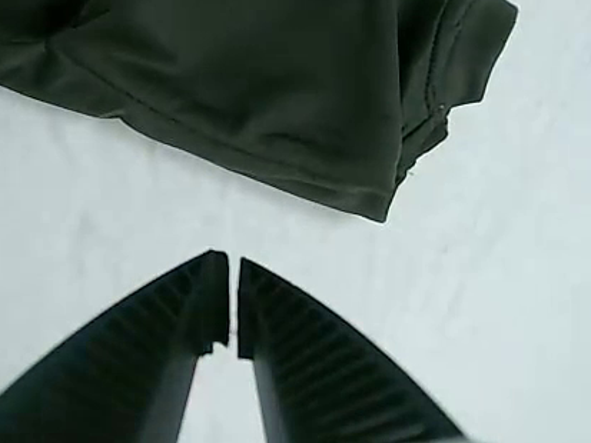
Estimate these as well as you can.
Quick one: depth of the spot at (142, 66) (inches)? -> 9.2
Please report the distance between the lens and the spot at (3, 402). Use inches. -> 3.5
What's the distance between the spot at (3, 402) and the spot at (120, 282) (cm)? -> 17.2
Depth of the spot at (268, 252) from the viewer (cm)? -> 26.7
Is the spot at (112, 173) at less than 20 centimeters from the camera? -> No.
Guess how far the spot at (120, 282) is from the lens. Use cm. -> 25.8
